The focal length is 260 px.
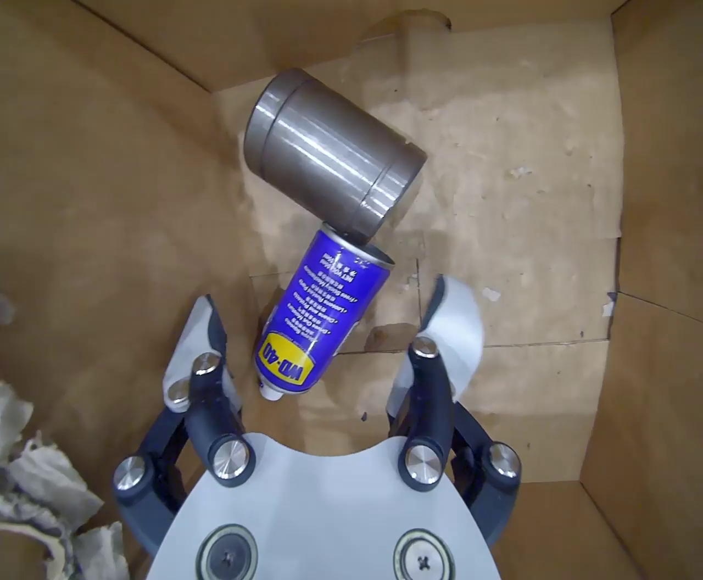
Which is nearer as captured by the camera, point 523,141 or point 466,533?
point 466,533

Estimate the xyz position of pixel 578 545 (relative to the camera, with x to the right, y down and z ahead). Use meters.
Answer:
(0.162, 0.165, 0.144)

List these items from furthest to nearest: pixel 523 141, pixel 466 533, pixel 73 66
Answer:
pixel 523 141 → pixel 73 66 → pixel 466 533

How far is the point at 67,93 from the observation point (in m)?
0.078

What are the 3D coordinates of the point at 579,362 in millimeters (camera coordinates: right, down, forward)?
(155, 47, 150)

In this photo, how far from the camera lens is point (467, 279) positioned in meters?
0.153

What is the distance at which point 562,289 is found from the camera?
0.467 feet

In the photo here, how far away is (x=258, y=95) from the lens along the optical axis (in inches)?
5.85

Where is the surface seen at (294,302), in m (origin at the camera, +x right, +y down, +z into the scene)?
(-0.018, 0.009, 0.131)

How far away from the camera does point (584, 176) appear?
0.414 feet

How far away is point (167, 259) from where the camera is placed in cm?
11.6

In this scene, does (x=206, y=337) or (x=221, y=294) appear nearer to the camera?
(x=206, y=337)

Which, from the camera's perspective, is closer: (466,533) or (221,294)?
(466,533)

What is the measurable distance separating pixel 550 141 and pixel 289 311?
163 millimetres

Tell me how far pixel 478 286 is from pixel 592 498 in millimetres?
174

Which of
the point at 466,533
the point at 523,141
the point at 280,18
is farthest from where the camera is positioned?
the point at 523,141

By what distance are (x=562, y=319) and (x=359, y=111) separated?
0.530 ft

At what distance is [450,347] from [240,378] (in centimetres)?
12.7

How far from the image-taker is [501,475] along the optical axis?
0.065 meters

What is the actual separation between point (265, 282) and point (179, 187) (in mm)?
75

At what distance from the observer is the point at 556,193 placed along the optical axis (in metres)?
0.131

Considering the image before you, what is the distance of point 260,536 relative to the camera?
0.050 meters

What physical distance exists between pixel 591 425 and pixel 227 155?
0.293 meters
